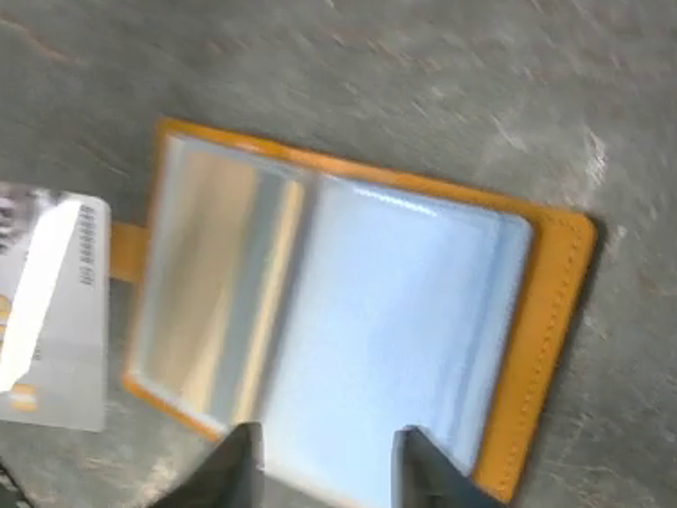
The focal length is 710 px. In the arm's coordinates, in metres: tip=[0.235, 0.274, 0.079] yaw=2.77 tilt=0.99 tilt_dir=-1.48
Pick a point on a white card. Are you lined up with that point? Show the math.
White card: pixel (4, 245)
Where the gripper would land if lowered straight down: (439, 412)
Error right in the picture ≈ -0.109 m
Error up in the picture ≈ 0.048 m
Picture right, in the arm's axes = (cos(yaw), sin(yaw)) = (cos(2.77), sin(2.77)) = (-0.932, 0.363)
Picture up, in the arm's axes = (-sin(yaw), cos(yaw)) = (-0.363, -0.932)
Move = error right × picture right + error up × picture up = -0.109 × (-0.932, 0.363) + 0.048 × (-0.363, -0.932) = (0.084, -0.084) m
Goal = tip + move = (0.235, 0.274) + (0.084, -0.084) = (0.319, 0.190) m
Distance to move = √(0.084² + (-0.084)²) = 0.119 m
Lined up (within 0.02 m)? 0.119 ≥ 0.02, so no
